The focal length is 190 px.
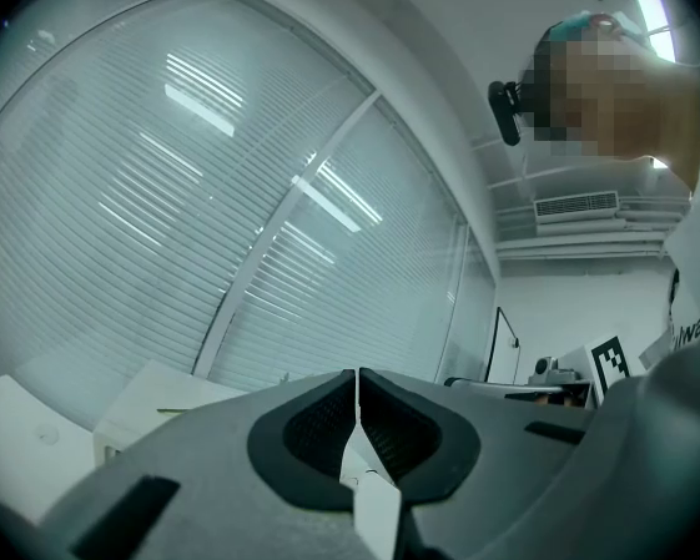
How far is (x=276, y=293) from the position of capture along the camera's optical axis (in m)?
0.475

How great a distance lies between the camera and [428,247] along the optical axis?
92.4 cm

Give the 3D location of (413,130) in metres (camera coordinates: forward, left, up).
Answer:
(0.907, -0.377, 0.885)

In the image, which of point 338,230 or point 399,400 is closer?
point 399,400

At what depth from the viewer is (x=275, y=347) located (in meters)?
0.465

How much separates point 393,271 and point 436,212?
1.795ft

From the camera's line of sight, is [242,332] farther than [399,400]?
Yes

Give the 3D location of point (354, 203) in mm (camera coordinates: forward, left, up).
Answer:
(643, -18, 272)

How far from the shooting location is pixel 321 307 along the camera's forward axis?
1.814 ft

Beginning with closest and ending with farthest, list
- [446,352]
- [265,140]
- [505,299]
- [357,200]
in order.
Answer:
[265,140] → [357,200] → [446,352] → [505,299]

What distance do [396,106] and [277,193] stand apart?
0.947 meters

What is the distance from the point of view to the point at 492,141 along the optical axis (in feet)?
5.129

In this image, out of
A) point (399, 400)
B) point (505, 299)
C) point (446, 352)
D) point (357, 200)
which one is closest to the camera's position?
point (399, 400)

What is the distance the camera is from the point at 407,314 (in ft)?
2.599

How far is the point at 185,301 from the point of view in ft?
1.128

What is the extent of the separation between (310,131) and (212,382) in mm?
801

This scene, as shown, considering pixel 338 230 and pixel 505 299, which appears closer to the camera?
pixel 338 230

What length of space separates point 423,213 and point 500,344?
0.964m

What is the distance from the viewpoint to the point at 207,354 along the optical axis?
14.23 inches

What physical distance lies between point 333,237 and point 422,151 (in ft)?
2.956

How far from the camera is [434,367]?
94.4 centimetres

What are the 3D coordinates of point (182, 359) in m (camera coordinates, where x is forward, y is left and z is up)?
(0.328, 0.381, -0.184)

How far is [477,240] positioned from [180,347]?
1883mm
